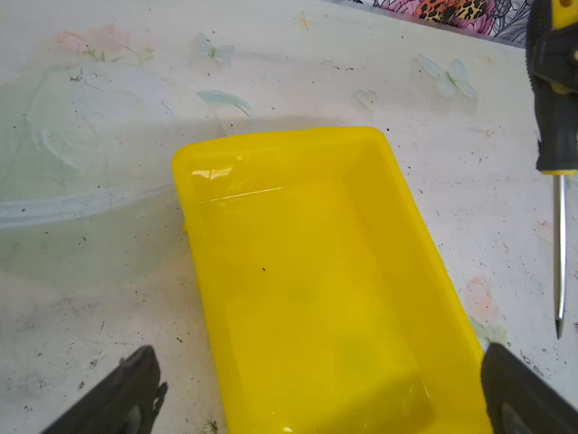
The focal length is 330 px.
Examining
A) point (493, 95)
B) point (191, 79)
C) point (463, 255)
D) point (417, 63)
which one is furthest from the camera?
point (493, 95)

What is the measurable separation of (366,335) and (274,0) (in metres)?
0.404

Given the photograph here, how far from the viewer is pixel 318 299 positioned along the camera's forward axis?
0.949 ft

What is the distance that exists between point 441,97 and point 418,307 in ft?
1.075

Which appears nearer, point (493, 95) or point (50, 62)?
point (50, 62)

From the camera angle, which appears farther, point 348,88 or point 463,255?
point 348,88

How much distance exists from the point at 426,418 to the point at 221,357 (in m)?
0.191

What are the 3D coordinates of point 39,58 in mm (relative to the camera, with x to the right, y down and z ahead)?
(-216, -131, 300)

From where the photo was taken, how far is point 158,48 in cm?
34.1

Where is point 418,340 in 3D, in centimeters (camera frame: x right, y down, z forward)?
(11.1, 9.6, 27.9)

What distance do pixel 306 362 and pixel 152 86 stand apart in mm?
272

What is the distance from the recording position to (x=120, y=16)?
0.341 meters

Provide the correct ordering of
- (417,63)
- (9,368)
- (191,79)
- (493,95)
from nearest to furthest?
(9,368) < (191,79) < (417,63) < (493,95)

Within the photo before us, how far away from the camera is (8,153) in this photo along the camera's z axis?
0.266 meters

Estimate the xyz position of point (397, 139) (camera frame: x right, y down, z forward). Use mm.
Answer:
(139, -93, 399)

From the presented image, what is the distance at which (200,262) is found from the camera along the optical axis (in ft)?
0.664

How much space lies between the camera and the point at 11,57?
0.961 feet

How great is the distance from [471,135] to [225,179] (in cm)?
37.5

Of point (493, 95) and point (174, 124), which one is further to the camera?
point (493, 95)

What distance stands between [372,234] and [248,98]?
0.188 metres

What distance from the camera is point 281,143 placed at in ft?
0.830

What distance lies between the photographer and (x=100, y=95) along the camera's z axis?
30.4cm

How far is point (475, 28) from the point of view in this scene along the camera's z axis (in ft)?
1.976
